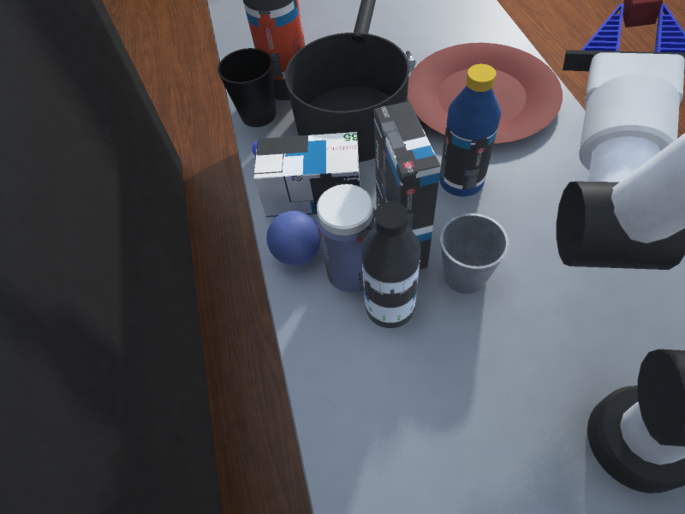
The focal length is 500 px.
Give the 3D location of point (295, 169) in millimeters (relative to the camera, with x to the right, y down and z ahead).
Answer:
(-57, -107, 611)

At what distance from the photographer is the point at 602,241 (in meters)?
0.38

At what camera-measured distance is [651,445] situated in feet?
1.39

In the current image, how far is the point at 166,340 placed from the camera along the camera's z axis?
1.06 meters

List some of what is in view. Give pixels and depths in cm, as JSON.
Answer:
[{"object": "bottle", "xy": [390, 266], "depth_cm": 46.6}, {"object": "jar", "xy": [344, 233], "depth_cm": 49.8}, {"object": "cup", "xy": [473, 249], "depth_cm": 59.7}, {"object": "pot", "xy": [347, 82], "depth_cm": 79.3}]

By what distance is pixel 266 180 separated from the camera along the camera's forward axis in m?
0.61

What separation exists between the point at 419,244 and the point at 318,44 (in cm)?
40.0

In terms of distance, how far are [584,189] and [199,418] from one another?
3.341 ft

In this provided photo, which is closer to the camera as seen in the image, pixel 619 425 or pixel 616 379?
pixel 619 425

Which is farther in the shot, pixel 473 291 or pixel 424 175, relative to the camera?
pixel 473 291

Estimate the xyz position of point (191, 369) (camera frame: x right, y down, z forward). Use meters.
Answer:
(-0.360, 0.268, 1.189)

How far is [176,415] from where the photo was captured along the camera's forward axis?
1.00m

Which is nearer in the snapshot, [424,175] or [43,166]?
[424,175]

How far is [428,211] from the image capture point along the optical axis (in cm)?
51.5

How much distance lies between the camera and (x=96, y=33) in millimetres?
1136

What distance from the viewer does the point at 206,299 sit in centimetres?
143.8

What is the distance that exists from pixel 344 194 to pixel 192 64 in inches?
70.85

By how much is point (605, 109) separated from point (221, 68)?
20.24 inches
